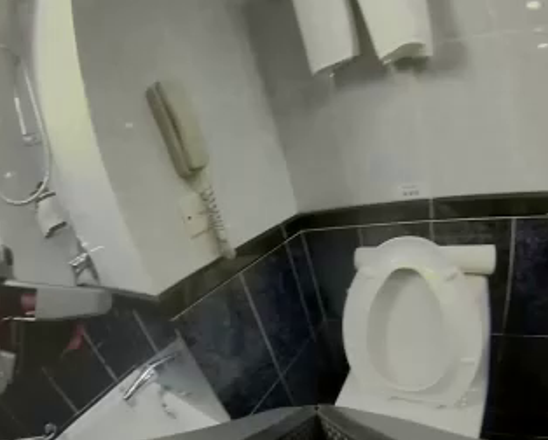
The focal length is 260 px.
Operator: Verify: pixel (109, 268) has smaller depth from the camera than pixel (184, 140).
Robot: Nope.
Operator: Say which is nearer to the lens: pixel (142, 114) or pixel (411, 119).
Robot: That would be pixel (142, 114).
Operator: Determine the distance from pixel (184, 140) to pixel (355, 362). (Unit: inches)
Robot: They're about 27.9 inches apart.
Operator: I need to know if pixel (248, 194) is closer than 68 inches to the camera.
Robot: Yep.
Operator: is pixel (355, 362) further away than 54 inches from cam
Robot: Nope.
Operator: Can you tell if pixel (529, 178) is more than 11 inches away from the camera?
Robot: Yep.
